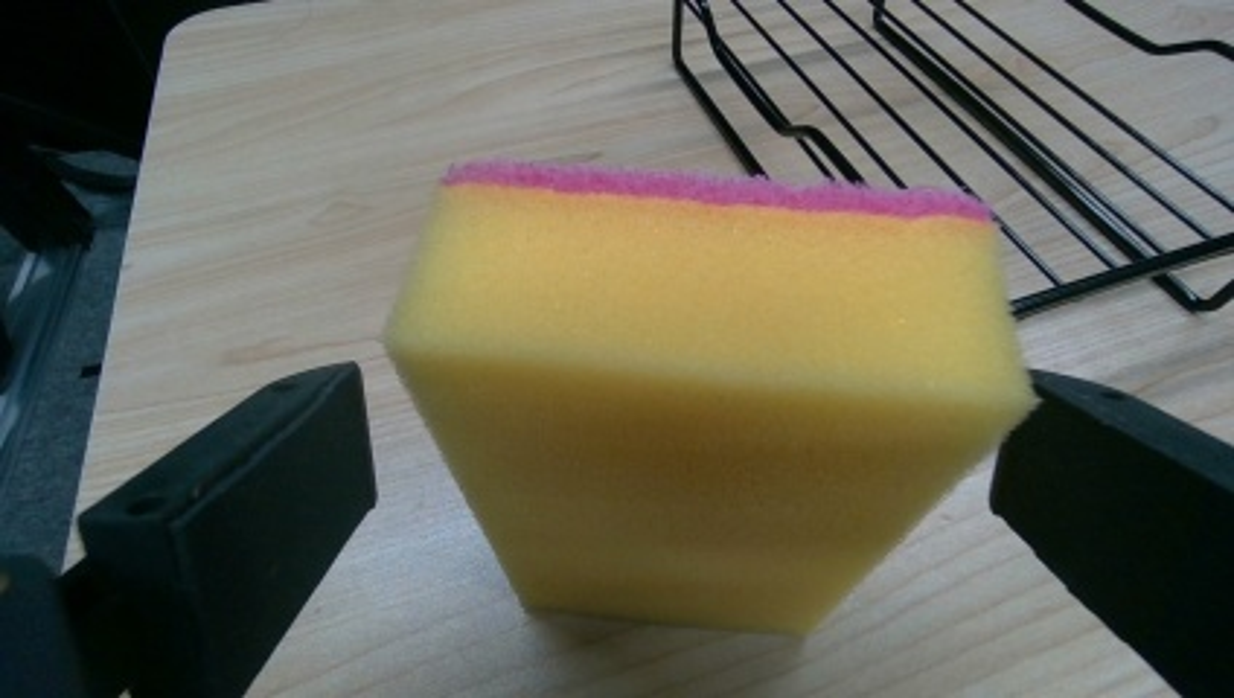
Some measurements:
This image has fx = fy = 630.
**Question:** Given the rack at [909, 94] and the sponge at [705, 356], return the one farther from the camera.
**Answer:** rack

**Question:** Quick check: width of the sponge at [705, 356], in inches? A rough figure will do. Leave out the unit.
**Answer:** 3

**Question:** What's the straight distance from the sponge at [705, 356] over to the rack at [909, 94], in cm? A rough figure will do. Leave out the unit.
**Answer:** 27

